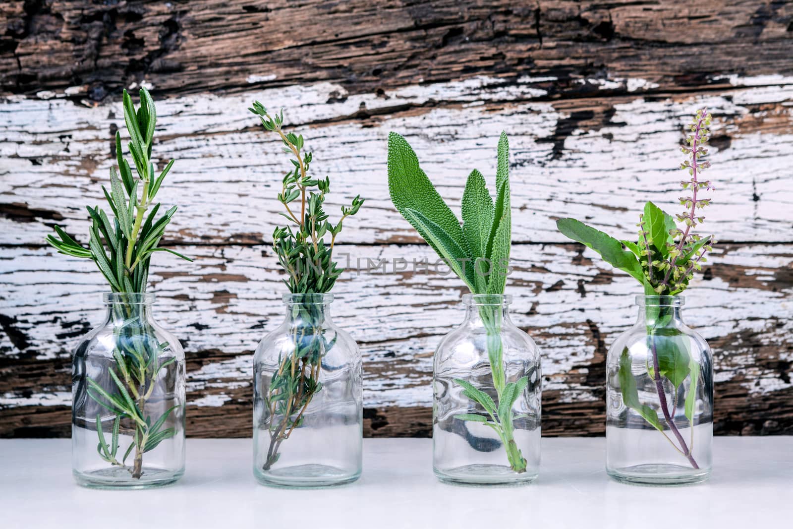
estimated depth of the sage leaf at column 420, row 194: 50.9 cm
camera range to the holy basil plant at column 661, row 277: 50.3 cm
the rosemary sprig at column 129, row 276 depth estimate: 49.2 cm
depth at the glass bottle base at column 127, row 478: 48.0 cm
est. distance the rosemary sprig at column 129, row 276 to the sage leaf at column 420, row 194: 14.1 cm
foreground pick, the glass bottle neck at column 128, row 307 vs the spot at pixel column 413, row 418: the glass bottle neck at column 128, row 307
